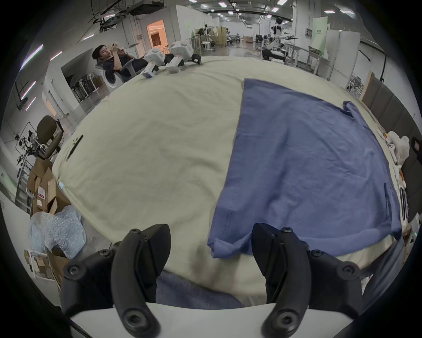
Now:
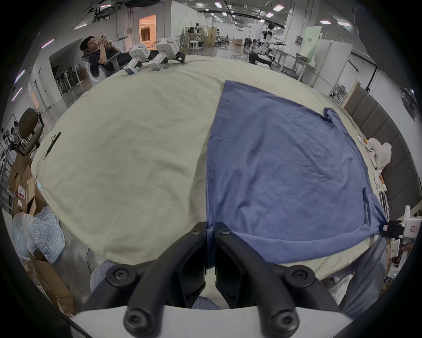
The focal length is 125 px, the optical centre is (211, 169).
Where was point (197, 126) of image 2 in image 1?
[224, 123]
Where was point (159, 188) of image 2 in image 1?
[190, 184]
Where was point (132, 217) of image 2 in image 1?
[163, 212]
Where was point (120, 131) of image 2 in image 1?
[146, 131]
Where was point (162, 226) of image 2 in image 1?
[194, 221]
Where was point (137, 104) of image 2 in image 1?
[160, 106]
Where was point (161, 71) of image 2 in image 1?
[179, 73]
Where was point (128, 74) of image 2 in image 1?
[147, 78]
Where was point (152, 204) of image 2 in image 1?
[183, 199]
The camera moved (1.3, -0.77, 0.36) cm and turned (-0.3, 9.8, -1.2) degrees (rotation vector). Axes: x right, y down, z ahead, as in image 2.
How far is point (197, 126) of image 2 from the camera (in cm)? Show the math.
Same point in image 1: (224, 123)
Lens distortion: small
With the camera's turn undone = (224, 123) rotated by (0.3, -9.8, 1.2) degrees = (204, 122)
Disparity in x = 204 - 197 = 7 px, too small to triangulate
Depth ≈ 22.7 cm
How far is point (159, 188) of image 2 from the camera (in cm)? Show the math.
Same point in image 1: (190, 184)
Lens distortion: small
With the camera's turn undone = (190, 184) rotated by (0.3, -9.8, 1.2) degrees = (167, 183)
Disparity in x = 167 - 159 = 8 px, too small to triangulate
Depth ≈ 15.8 cm
